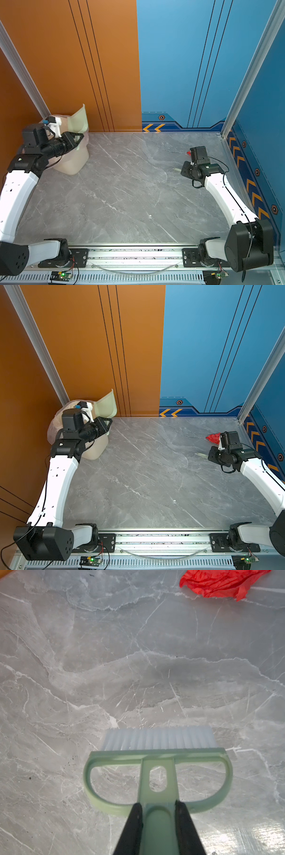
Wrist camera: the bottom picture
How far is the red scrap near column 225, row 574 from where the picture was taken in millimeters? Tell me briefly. It's roughly 211 mm from the lens.
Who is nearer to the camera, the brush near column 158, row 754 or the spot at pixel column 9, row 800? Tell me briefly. The brush near column 158, row 754 is nearer.
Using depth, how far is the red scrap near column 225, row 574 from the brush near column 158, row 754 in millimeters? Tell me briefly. Roughly 228 mm in a straight line.
